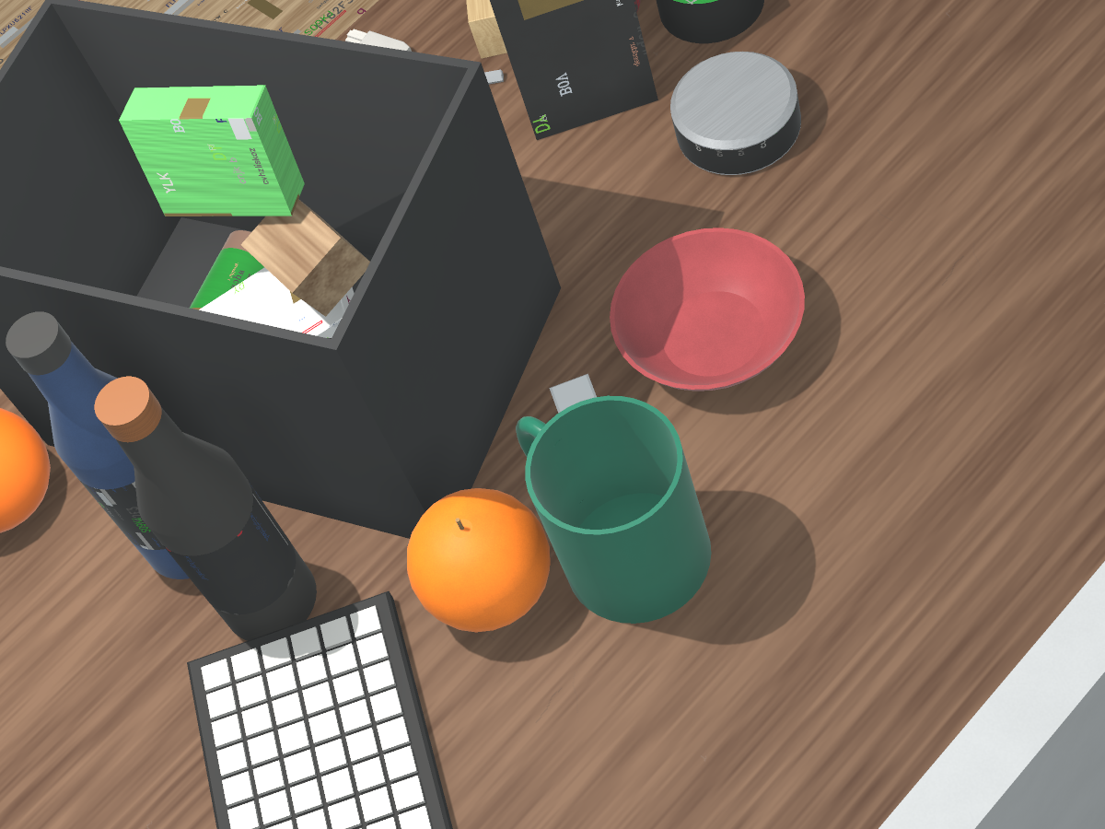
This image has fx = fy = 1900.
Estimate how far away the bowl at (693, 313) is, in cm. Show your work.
Physical span ≈ 12.2 cm
Opposite edges: (614, 340), (800, 278)
Apparent span = √((800 − 614)² + (340 − 278)²) = 196 px
Distance = focal length × physical span / apparent span = 1900 × 12.2 / 196 = 118.3 cm
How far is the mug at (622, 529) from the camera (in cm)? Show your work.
Physical span ≈ 13.7 cm
Opposite edges: (584, 400), (650, 620)
Apparent span = √((650 − 584)² + (620 − 400)²) = 230 px
Distance = focal length × physical span / apparent span = 1900 × 13.7 / 230 = 113.2 cm
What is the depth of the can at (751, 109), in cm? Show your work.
Physical span ≈ 8.3 cm
Opposite edges: (673, 123), (799, 102)
Apparent span = √((799 − 673)² + (123 − 102)²) = 128 px
Distance = focal length × physical span / apparent span = 1900 × 8.3 / 128 = 123.2 cm
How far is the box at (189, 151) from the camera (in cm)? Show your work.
Physical span ≈ 9.1 cm
Opposite edges: (133, 151), (291, 151)
Apparent span = 291 − 133 = 158 px
Distance = focal length × physical span / apparent span = 1900 × 9.1 / 158 = 109.4 cm
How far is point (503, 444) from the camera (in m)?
1.196
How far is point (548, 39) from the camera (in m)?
1.248
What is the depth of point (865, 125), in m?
1.270
